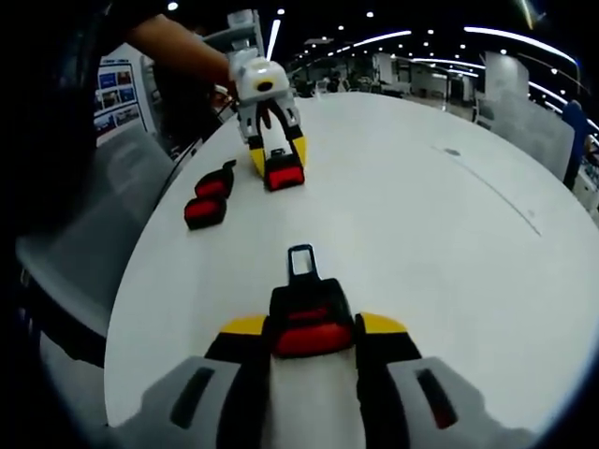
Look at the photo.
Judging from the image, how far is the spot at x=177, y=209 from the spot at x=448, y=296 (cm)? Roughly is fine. It's about 36 cm.
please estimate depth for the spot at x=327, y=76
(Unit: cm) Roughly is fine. I'd estimate 439 cm.
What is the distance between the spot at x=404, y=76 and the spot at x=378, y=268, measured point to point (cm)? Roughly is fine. Just about 602 cm.
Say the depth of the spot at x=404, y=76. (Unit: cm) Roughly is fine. 363 cm from the camera.
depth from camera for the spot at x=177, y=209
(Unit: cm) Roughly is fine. It's 27 cm away.
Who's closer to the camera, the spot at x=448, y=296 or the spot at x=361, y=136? The spot at x=448, y=296 is closer to the camera.
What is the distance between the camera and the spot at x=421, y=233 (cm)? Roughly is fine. 17 cm or so.
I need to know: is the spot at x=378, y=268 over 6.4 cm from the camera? Yep
